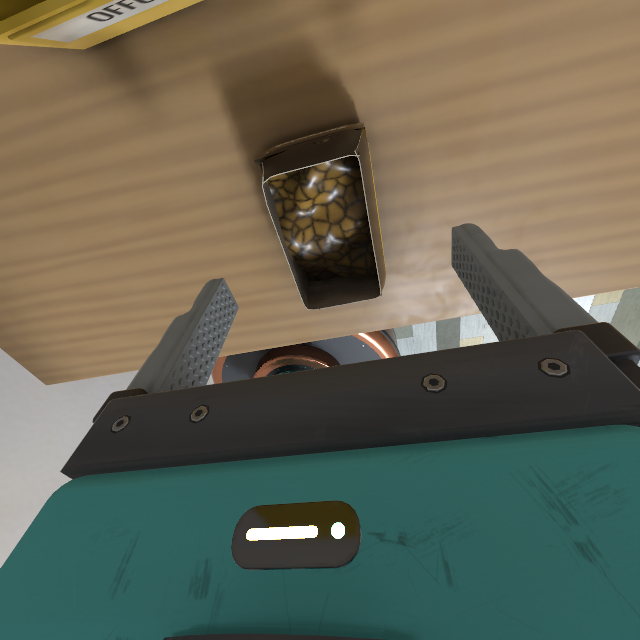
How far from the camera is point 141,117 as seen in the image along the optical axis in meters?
0.200

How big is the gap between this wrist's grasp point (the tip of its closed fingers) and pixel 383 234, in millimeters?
111

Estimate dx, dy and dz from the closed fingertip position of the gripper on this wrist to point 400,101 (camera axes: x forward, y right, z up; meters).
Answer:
(0.038, 0.043, 0.112)

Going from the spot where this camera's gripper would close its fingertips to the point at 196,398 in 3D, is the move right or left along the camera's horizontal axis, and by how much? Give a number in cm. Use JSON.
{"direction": "left", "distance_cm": 3.6}

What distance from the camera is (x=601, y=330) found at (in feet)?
0.233

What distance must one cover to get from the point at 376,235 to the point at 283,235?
0.220 feet

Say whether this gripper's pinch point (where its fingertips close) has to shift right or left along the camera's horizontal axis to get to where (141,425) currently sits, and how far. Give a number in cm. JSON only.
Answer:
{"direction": "left", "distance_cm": 4.8}

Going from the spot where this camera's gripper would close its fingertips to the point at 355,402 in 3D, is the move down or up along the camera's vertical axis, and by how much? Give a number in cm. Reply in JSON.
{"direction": "down", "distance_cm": 4.0}

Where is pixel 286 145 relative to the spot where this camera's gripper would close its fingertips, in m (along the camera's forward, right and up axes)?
(0.037, -0.028, 0.084)

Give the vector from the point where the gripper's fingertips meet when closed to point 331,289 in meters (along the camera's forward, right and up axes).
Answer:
(0.103, 0.003, 0.001)

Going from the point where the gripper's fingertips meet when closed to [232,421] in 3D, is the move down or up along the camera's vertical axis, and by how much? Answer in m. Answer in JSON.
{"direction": "down", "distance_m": 0.046}

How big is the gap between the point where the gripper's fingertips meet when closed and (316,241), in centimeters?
8.6

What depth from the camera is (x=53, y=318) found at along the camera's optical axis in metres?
0.312

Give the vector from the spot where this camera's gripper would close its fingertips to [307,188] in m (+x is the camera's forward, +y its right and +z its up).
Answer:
(0.045, -0.015, 0.061)

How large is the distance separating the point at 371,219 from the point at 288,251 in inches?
2.74

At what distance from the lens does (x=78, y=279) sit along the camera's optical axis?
0.281m

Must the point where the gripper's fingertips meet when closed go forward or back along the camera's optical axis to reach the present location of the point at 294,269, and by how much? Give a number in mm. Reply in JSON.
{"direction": "forward", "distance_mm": 80}

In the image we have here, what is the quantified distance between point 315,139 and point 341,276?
11.2cm

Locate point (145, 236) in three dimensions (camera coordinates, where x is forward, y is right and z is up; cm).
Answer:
(25.2, -14.5, 7.0)

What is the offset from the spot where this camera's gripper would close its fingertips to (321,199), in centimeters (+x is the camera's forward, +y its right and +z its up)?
(5.9, -0.6, 5.9)
